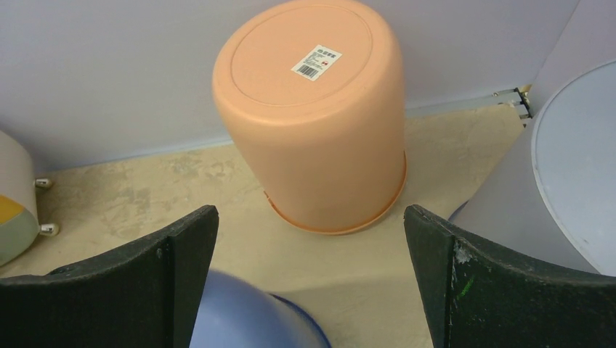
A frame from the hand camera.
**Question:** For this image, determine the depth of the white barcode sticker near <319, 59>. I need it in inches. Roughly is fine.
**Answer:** Approx. 12 inches.

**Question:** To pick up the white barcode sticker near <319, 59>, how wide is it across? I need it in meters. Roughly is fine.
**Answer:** Approx. 0.04 meters.

